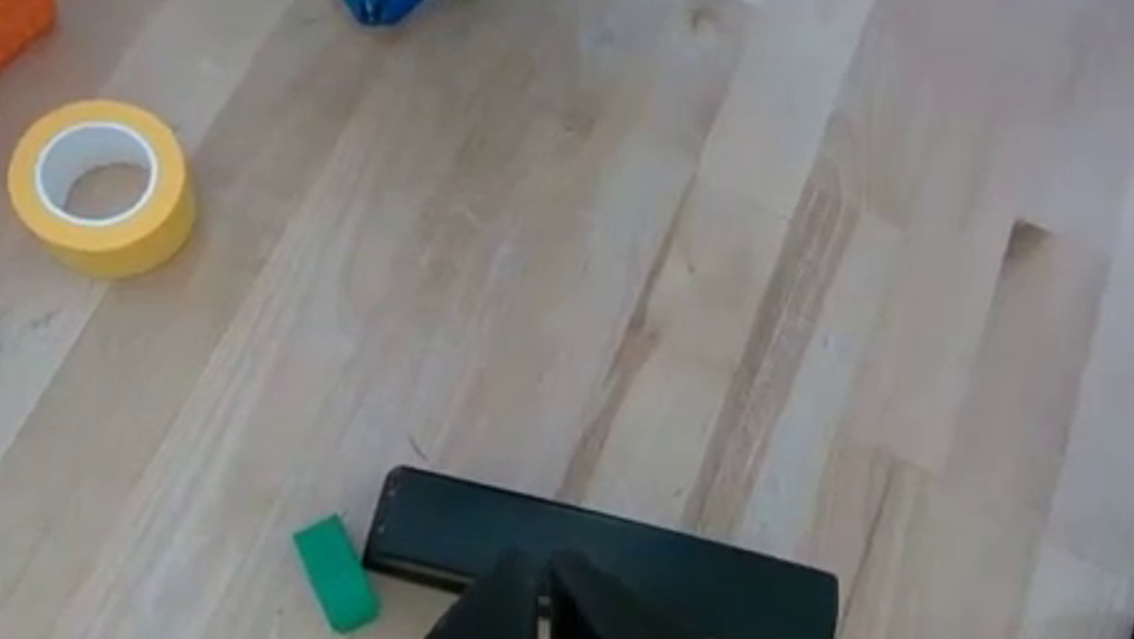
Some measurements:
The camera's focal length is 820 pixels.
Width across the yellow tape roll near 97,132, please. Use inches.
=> 2.6 in
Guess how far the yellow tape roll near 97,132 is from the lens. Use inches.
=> 12.0 in
